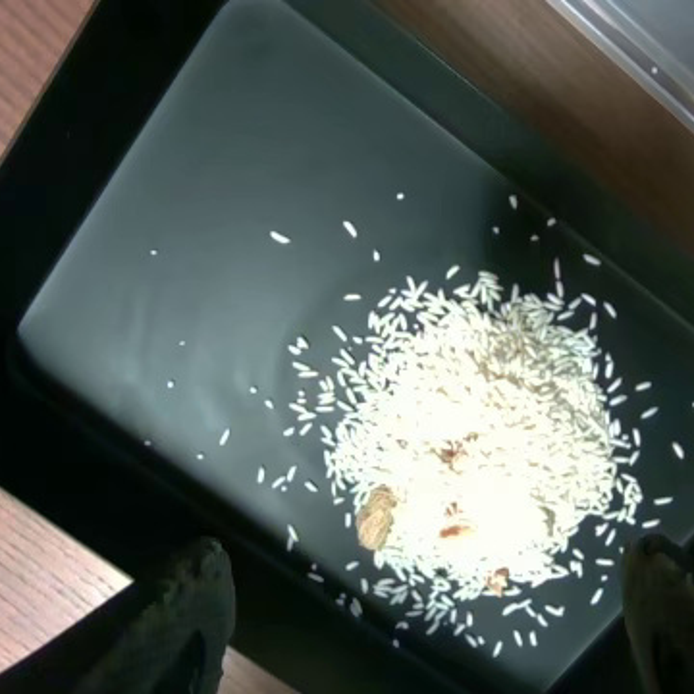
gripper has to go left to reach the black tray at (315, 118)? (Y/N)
Y

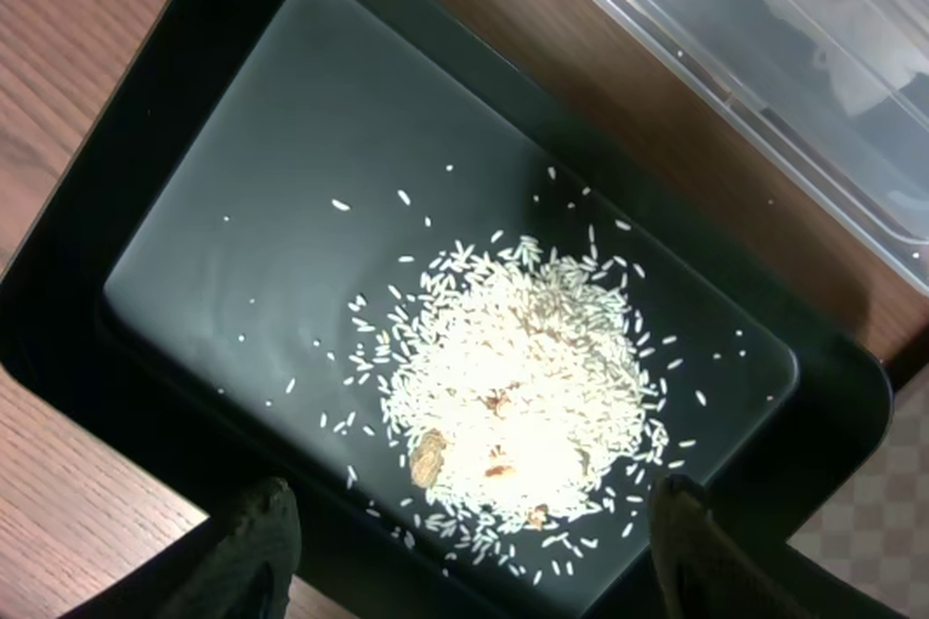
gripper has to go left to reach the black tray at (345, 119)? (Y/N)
Y

